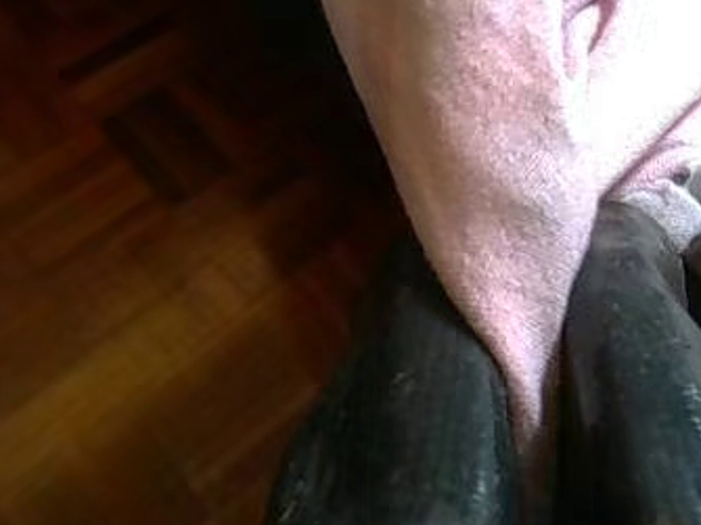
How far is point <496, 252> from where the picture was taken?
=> roughly 66 millimeters
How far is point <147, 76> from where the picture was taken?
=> roughly 901 millimeters
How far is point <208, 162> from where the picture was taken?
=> roughly 870 millimeters
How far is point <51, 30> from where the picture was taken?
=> roughly 923 millimeters
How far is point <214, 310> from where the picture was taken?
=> roughly 835 millimeters
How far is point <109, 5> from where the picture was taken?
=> roughly 932 millimeters
